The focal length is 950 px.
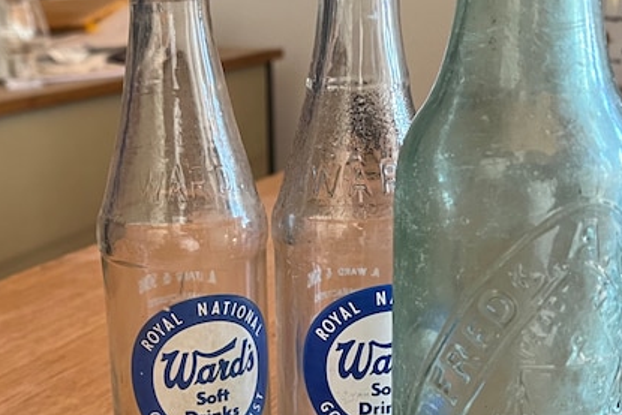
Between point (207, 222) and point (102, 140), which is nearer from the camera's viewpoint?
point (207, 222)

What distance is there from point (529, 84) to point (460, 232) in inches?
1.9

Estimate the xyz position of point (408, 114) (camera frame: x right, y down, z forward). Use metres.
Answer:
(0.04, -0.04, 0.40)

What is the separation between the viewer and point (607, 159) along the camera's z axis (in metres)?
0.28

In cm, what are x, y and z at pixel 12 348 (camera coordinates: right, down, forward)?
(-19, 9, 60)

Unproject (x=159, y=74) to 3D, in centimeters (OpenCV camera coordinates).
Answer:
(-6, -5, 39)

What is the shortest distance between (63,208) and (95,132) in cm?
15

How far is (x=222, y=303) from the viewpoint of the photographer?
0.37 m

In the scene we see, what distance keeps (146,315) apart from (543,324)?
0.17 m

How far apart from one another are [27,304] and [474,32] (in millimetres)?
485

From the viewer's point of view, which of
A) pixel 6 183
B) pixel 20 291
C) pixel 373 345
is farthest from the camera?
pixel 6 183

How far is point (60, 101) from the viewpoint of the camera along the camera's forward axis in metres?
1.51

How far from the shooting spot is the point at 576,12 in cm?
28

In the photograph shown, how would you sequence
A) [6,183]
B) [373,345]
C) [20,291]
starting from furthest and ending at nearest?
[6,183]
[20,291]
[373,345]

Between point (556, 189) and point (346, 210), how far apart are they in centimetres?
13

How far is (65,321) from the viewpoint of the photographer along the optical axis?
650 mm

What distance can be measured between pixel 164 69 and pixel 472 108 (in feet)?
0.49

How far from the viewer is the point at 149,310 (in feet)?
1.29

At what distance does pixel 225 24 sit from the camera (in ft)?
6.37

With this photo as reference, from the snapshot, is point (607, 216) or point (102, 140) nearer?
point (607, 216)

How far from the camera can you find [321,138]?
0.40 meters

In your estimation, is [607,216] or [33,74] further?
[33,74]

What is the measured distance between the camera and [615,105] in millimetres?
288
